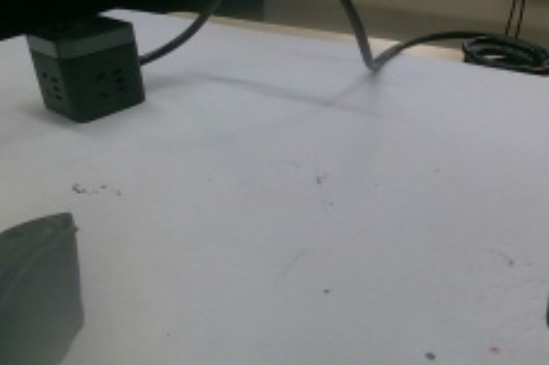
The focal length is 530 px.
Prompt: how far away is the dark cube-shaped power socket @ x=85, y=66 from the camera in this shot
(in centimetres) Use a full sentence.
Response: The dark cube-shaped power socket @ x=85, y=66 is at a depth of 34.7 cm.

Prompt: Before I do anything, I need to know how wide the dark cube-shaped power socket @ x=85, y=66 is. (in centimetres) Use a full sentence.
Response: A gripper closing on the dark cube-shaped power socket @ x=85, y=66 needs an opening of about 6.9 cm.

